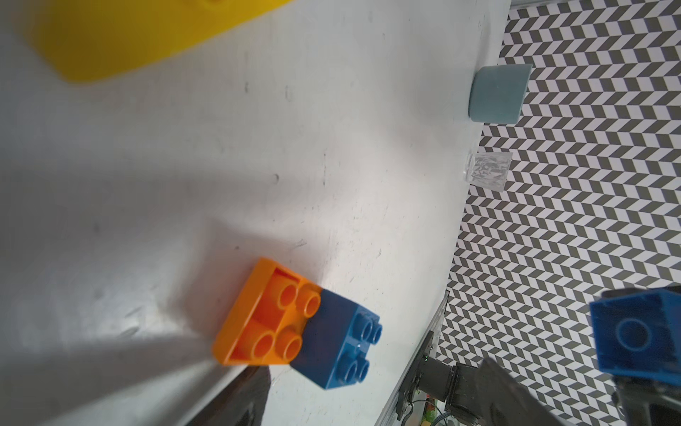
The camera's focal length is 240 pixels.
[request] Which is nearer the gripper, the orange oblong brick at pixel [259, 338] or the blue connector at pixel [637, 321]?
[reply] the orange oblong brick
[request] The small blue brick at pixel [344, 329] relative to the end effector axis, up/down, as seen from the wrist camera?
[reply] up: 4 millimeters
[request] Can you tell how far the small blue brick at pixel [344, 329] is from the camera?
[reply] approx. 104 millimeters
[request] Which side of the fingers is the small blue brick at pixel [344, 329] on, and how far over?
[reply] left: 6 millimeters
